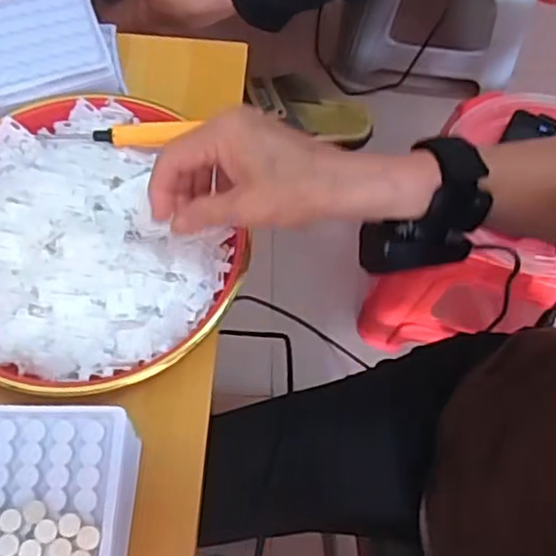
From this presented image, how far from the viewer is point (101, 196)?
17.28 inches

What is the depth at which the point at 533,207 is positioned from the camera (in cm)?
38.5

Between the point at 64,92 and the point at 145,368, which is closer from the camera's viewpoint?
the point at 145,368

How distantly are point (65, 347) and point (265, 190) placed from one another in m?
0.157

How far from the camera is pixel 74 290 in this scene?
0.405m

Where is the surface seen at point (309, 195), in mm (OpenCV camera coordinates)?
(17, -44, 354)

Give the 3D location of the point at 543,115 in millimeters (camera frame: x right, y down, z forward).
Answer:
(316, -193, 792)

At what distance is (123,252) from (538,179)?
0.837 ft

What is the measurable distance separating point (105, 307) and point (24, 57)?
211 mm

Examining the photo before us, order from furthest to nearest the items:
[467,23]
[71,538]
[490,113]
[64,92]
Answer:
[467,23]
[490,113]
[64,92]
[71,538]

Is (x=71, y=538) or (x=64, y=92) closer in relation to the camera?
(x=71, y=538)

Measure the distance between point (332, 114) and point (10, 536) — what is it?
885mm

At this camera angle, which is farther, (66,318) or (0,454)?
(66,318)

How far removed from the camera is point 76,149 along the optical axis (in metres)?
0.455

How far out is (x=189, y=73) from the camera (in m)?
0.563

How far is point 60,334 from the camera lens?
1.295ft

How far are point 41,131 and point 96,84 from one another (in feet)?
0.175

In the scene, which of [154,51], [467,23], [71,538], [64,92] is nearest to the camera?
[71,538]

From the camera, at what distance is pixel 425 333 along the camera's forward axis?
875 millimetres

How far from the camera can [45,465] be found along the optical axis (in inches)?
13.12

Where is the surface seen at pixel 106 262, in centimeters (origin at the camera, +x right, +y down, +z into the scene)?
(-10.9, -1.0, 41.6)

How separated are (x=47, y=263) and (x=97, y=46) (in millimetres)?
185

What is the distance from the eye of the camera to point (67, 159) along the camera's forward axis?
44.9cm
